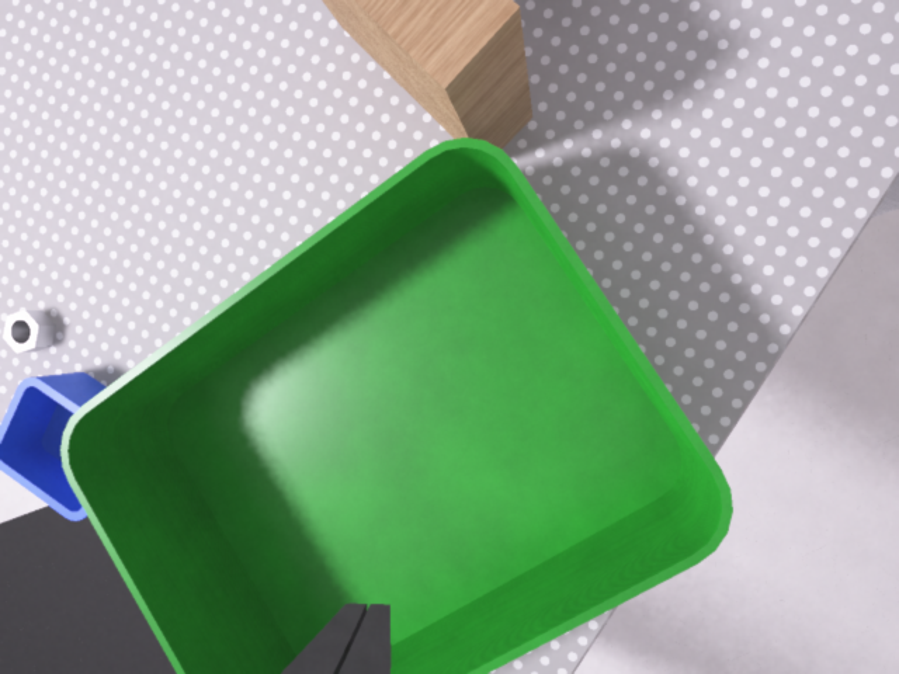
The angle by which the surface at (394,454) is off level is 0°.
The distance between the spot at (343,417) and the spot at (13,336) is 0.238 m.
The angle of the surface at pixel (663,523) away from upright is 0°.
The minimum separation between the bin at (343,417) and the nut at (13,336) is 0.098 m.
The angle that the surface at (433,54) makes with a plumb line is 90°.
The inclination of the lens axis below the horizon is 79°.
